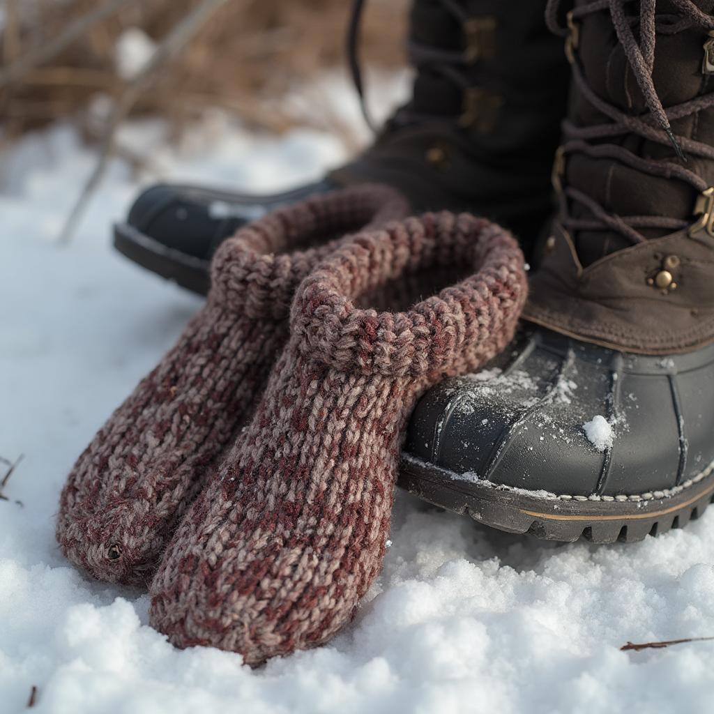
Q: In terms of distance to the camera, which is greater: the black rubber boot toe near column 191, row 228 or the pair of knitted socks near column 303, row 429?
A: The black rubber boot toe.
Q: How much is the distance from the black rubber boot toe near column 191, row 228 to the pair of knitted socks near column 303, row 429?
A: Around 21.9 centimetres.
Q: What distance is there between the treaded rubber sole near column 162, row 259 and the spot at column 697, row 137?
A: Around 30.5 centimetres.
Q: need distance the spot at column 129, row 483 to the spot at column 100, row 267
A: Around 30.4 centimetres.
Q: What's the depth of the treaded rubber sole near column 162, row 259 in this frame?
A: Around 68.5 centimetres.
